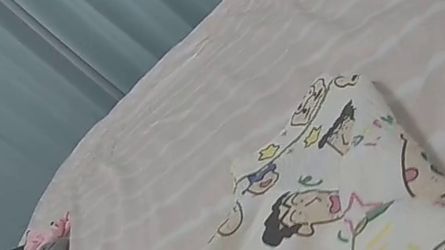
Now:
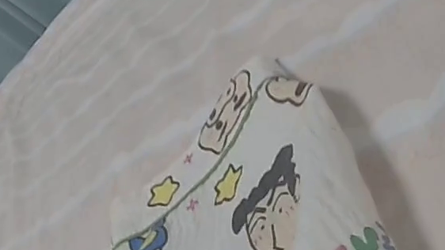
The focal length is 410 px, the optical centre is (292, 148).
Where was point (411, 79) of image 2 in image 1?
[414, 66]
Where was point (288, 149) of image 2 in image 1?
[352, 104]
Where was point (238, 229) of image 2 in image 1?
[322, 149]
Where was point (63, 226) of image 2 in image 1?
[182, 199]
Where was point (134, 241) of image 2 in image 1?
[252, 176]
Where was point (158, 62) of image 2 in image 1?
[253, 91]
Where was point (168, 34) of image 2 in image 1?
[257, 74]
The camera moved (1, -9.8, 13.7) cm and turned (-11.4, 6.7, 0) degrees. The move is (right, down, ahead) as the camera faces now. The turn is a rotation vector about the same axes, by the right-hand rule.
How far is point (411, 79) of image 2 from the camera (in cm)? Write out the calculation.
In image 1: (414, 66)
Lens distortion: small
With the camera's turn undone = (414, 66) rotated by (11.4, -6.7, 0) degrees = (369, -20)
Disparity in y = -20 − 79 = -99 px
Pixels from centre = -20 − 148 = -168 px
Depth = (focal length × move down − pixels from centre × move ahead) / disparity = (410 × (-9.8) − (-168) × 13.7) / (-99) = (-4018 − (-2301.6)) / (-99) = -1716.4 / (-99) = 17.3 cm
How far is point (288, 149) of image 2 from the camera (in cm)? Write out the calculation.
In image 1: (352, 104)
Lens distortion: small
With the camera's turn undone = (352, 104) rotated by (11.4, -6.7, 0) degrees = (305, 19)
Disparity in y = 19 − 149 = -130 px
Pixels from centre = 19 − 148 = -129 px
Depth = (focal length × move down − pixels from centre × move ahead) / disparity = (410 × (-9.8) − (-129) × 13.7) / (-130) = (-4018 − (-1767.3)) / (-130) = -2250.7 / (-130) = 17.3 cm
